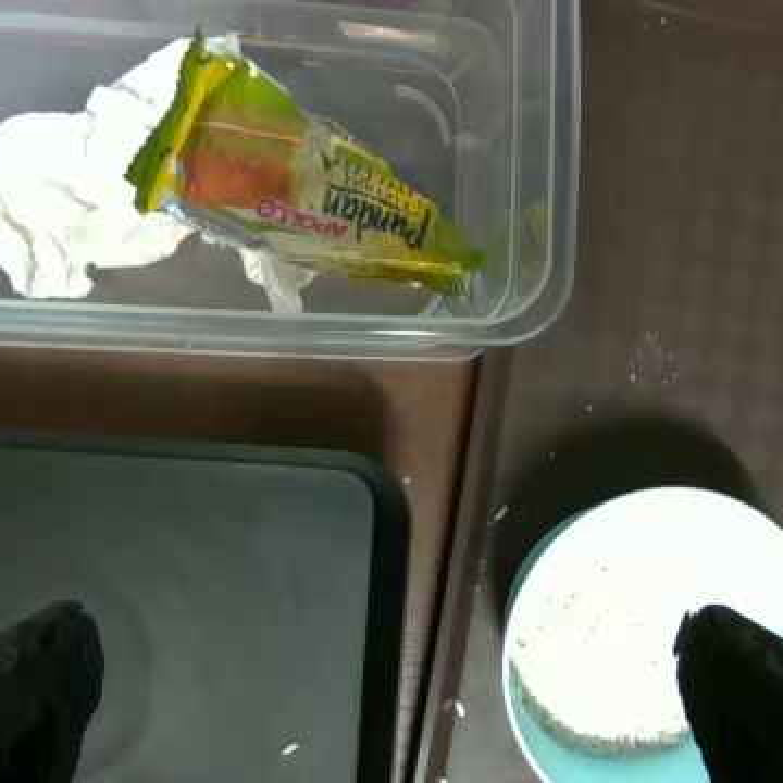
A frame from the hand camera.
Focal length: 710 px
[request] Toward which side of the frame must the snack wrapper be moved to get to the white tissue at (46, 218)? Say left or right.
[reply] left
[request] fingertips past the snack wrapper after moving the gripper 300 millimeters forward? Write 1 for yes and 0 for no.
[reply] 1
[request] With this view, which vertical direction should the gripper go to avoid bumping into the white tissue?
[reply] down
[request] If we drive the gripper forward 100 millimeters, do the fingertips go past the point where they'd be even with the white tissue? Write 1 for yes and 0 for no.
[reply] 0
